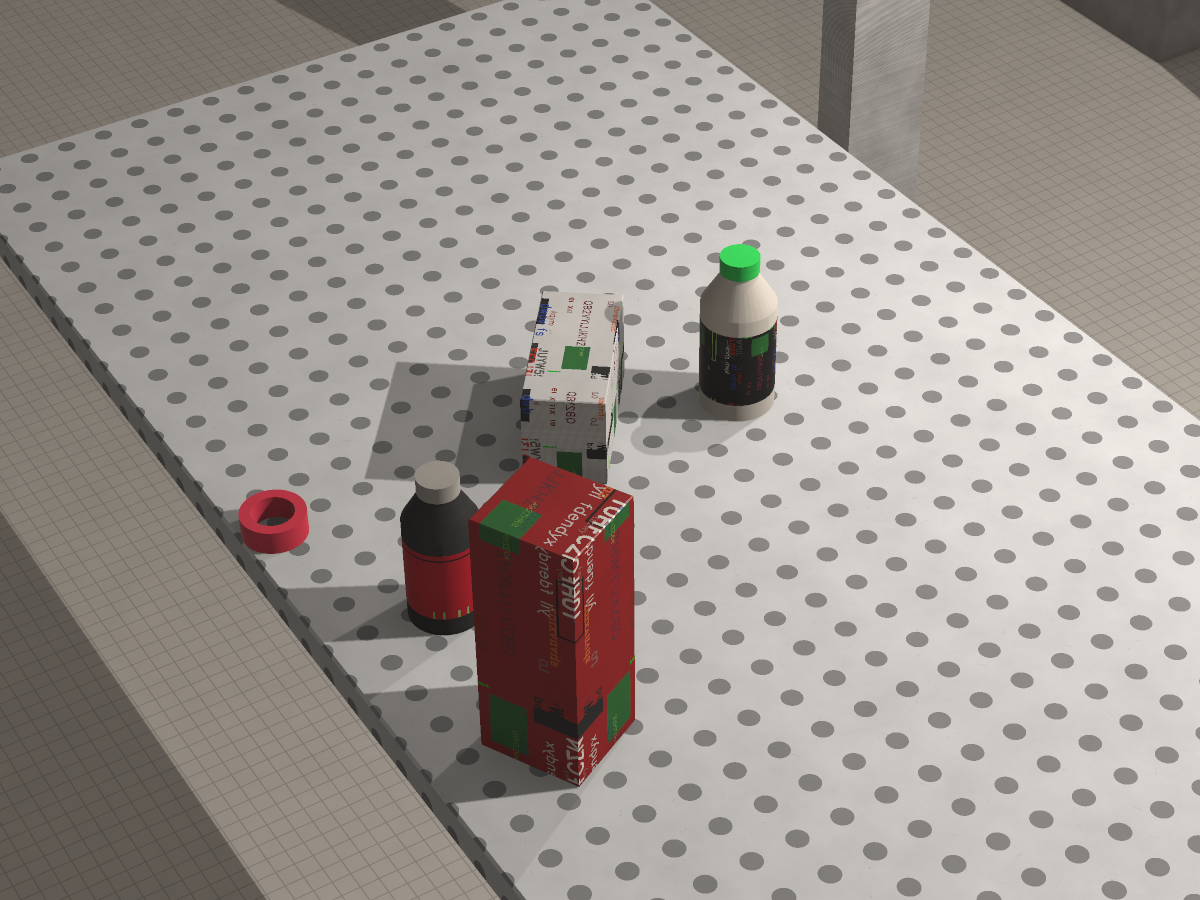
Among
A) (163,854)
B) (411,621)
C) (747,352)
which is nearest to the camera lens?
(411,621)

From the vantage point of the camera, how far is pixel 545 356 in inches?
74.08

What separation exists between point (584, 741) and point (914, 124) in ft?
5.791

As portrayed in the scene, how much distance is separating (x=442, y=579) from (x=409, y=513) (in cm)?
5.1

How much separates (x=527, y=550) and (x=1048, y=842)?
1.247 ft

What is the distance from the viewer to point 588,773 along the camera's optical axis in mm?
1654

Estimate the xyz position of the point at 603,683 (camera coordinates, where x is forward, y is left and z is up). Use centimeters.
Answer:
(162.7, -0.2, -14.8)

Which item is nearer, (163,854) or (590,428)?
(590,428)

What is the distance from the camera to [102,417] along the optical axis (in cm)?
317.8

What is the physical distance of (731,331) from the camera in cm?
188.8

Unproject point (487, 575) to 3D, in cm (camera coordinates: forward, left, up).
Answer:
(157.7, 6.9, -7.7)

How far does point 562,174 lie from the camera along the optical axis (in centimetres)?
221.0

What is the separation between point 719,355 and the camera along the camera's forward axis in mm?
1906

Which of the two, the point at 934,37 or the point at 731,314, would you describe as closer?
the point at 731,314

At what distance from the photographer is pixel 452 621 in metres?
1.754

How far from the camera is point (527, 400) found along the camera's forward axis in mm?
1843

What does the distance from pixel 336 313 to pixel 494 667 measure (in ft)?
1.698
